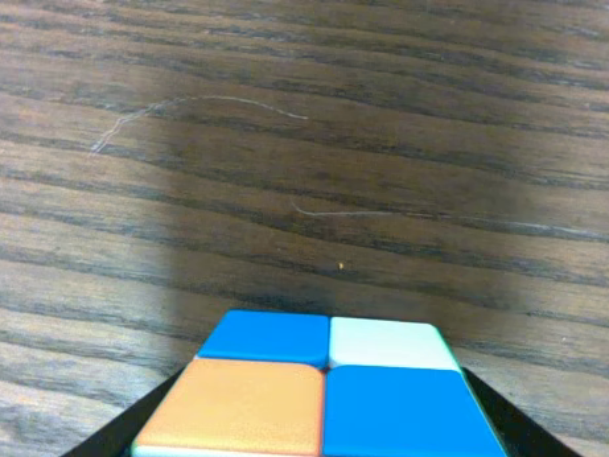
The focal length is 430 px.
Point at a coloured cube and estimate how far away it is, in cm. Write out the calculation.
Location: (369, 342)
Endpoints: (329, 342), (445, 345)
Size in pixels = √((445 - 329)² + (345 - 342)²) = 116 px
Physical size ≈ 2.5 cm
Distance from the camera = focal length · physical size / size in pixels = 430 · 2.5 / 116 = 9.3 cm
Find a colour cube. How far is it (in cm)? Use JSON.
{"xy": [312, 395], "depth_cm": 7.2}
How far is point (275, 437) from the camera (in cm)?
6.2
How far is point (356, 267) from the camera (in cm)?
10.5
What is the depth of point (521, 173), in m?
0.10
